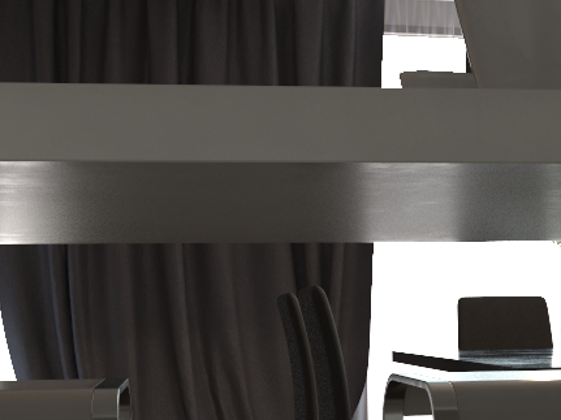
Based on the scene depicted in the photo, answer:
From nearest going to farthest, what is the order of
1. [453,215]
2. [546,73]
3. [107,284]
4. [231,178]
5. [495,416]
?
[231,178] < [546,73] < [453,215] < [495,416] < [107,284]

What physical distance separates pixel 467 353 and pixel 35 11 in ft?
9.89

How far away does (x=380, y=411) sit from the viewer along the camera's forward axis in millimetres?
6034

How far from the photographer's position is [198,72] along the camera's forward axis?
5839mm

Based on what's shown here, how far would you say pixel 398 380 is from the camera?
1.54 metres

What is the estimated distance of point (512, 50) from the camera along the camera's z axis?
766mm

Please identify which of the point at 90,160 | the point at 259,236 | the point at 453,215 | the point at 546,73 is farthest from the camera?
the point at 259,236

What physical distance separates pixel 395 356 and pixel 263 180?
354cm

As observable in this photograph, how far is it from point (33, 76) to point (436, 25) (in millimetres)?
2179

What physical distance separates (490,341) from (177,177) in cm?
398

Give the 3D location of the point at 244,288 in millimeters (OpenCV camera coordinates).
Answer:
(-185, 401, 5858)

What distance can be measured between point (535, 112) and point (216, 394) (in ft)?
17.1

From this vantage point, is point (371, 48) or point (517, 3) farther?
point (371, 48)

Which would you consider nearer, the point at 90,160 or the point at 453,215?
the point at 90,160

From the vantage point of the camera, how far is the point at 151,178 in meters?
0.67

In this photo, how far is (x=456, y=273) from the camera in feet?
20.5

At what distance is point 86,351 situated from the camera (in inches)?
218

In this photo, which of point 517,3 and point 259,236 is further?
point 259,236

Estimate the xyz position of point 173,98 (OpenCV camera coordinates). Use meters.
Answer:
(-0.06, -0.06, 0.61)

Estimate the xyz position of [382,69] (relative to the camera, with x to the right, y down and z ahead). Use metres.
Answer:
(0.53, -0.73, 6.01)

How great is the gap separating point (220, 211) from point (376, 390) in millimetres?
5298

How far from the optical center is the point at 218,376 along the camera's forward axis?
5720mm

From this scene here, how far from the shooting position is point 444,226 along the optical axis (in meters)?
1.04
